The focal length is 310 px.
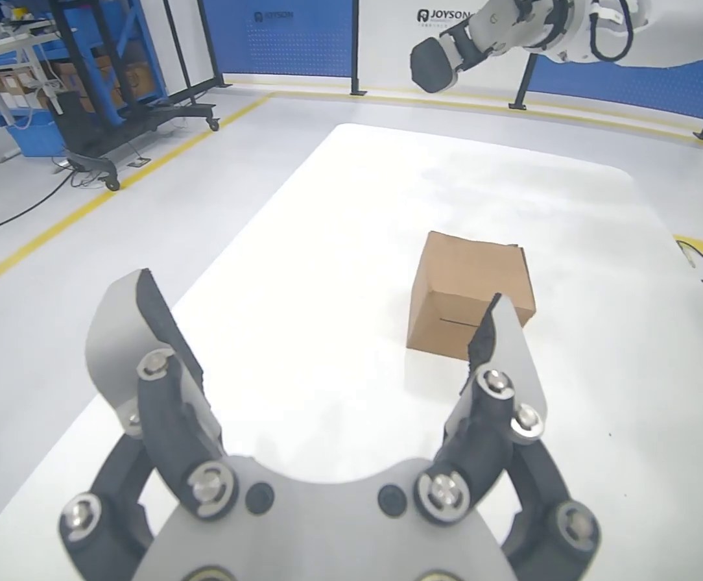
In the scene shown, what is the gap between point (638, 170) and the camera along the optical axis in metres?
1.92

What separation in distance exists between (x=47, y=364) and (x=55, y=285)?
418 millimetres

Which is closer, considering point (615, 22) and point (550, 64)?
point (615, 22)

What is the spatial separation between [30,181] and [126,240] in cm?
126.5

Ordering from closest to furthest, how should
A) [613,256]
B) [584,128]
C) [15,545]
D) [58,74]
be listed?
[15,545] → [613,256] → [58,74] → [584,128]

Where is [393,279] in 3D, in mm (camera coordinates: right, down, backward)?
(48, -13, -361)

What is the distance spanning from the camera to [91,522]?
58 millimetres

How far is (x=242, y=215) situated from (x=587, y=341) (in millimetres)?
1468

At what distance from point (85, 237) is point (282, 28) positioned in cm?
262.4

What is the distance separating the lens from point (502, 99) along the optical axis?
105.59 inches

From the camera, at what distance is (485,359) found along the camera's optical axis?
0.10m

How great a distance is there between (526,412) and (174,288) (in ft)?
4.23

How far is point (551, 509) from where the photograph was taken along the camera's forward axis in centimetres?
6.6

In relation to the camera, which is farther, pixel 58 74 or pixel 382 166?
pixel 58 74

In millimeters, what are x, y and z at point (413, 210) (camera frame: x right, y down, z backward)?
(92, -119, -465)

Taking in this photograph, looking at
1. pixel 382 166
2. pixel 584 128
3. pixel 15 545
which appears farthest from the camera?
pixel 584 128

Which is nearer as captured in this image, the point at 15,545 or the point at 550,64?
the point at 15,545

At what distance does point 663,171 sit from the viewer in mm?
1926

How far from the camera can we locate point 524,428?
3.03 inches

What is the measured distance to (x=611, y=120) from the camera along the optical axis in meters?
2.54

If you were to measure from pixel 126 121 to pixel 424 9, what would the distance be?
242.6 cm

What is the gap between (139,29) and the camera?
217.2 centimetres

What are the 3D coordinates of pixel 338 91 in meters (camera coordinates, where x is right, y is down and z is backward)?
(-0.120, -1.968, -2.966)
